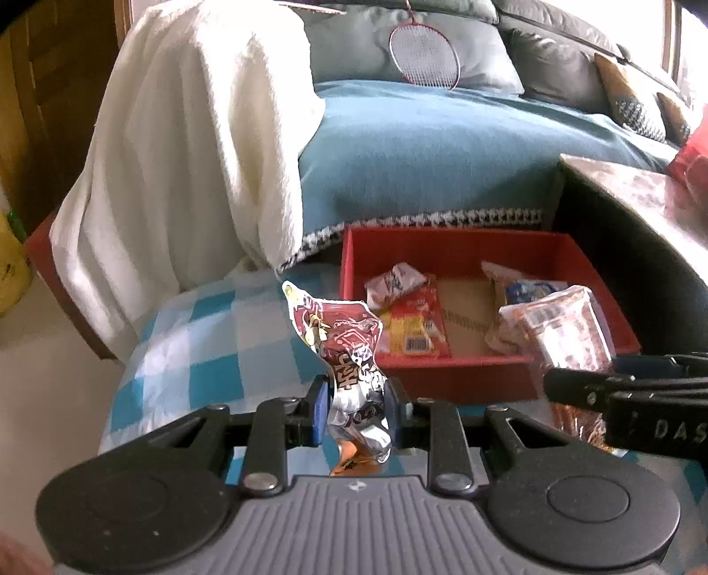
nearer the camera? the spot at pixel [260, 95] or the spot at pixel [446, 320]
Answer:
spot at pixel [260, 95]
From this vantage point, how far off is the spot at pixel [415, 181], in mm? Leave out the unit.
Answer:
342
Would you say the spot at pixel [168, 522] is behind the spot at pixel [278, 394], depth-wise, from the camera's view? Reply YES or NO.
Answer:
NO
